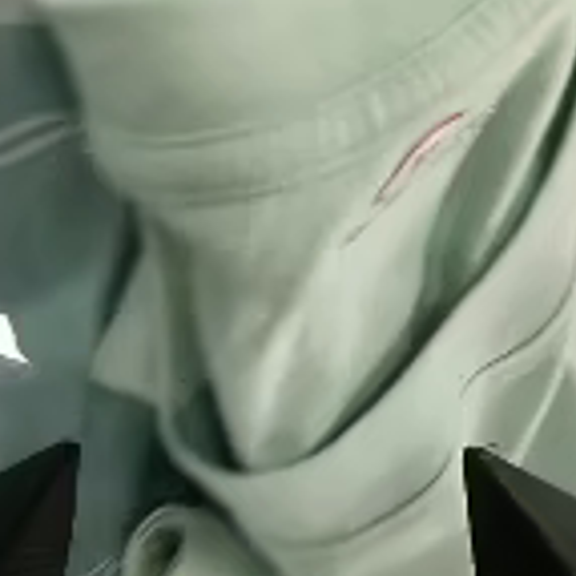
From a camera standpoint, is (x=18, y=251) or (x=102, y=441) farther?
(x=102, y=441)

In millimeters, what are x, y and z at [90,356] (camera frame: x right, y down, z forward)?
(-43, 15, 208)

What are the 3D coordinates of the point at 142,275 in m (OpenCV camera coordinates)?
(-0.031, -0.003, 0.208)

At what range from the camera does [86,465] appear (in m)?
0.223

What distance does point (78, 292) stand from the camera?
0.198m

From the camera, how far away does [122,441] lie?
22.9 cm

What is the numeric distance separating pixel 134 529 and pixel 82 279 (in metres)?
0.083

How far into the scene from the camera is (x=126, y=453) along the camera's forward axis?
0.763ft

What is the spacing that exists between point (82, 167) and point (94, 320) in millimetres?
36

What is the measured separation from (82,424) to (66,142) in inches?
2.68

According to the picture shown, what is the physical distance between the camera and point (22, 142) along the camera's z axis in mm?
172

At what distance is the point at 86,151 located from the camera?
0.602ft

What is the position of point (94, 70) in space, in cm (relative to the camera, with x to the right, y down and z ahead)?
(-3.4, -3.8, 17.2)

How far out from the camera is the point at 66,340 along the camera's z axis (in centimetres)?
20.1

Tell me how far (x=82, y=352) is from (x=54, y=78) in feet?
0.201

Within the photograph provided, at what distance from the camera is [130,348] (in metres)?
0.214

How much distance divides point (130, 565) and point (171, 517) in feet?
0.053

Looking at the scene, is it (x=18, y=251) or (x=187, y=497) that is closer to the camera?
(x=18, y=251)

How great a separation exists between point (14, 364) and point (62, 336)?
12 millimetres

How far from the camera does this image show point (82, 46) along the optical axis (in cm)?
16.9
